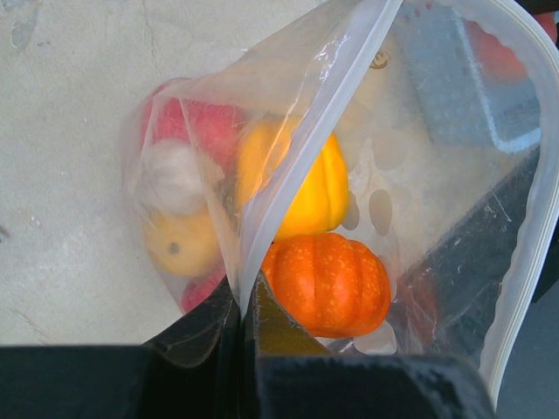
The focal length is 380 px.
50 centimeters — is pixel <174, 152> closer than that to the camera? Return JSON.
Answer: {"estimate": true}
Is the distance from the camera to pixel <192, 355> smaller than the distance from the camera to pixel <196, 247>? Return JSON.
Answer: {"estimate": true}
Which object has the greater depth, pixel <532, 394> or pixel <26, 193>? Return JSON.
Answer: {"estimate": "pixel <532, 394>"}
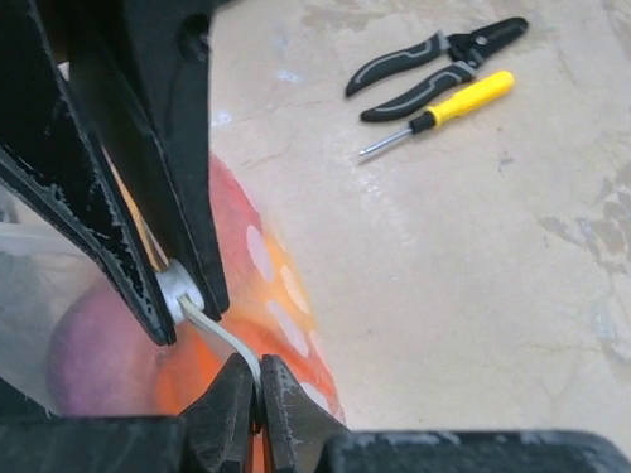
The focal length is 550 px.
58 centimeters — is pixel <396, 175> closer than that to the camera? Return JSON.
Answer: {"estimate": true}
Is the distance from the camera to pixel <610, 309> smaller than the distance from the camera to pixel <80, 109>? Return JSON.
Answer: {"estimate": false}
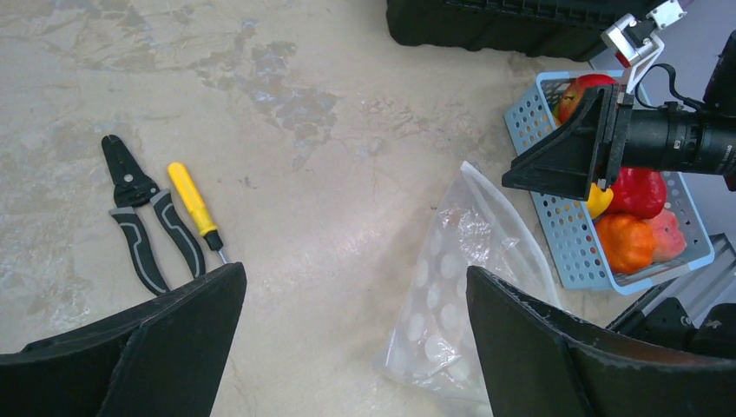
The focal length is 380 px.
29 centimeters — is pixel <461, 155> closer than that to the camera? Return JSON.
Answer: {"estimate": false}
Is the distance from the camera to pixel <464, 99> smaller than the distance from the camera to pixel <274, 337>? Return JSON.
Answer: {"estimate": false}
